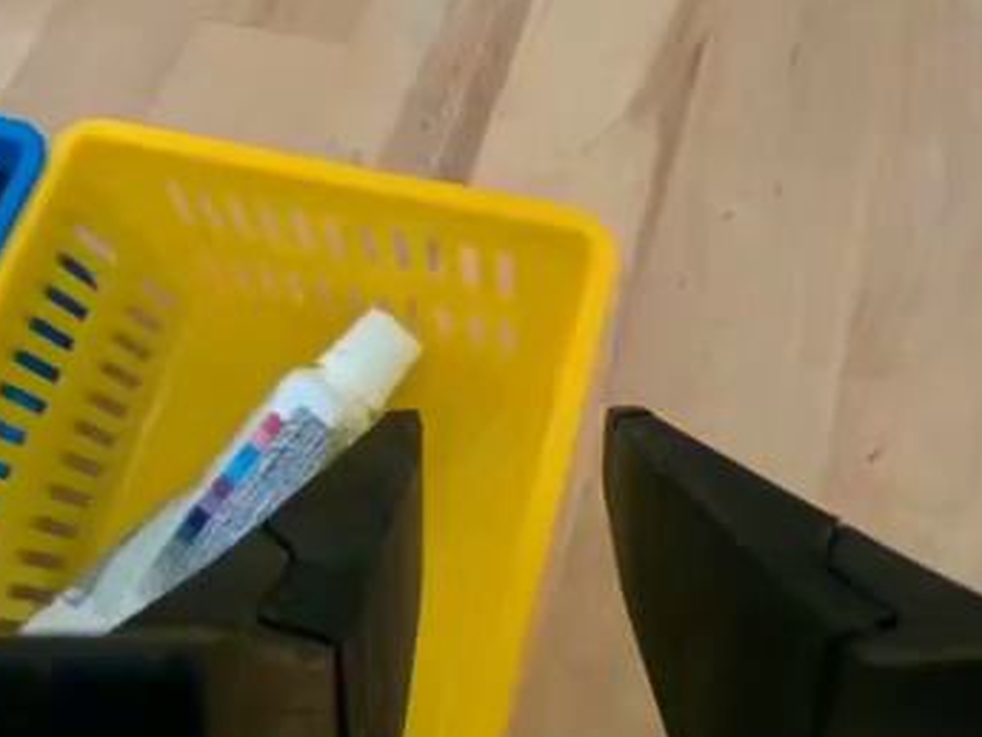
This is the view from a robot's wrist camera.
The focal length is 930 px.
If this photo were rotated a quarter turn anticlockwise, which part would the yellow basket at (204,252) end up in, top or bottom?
Bottom
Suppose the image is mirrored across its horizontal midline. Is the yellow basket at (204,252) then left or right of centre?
Left
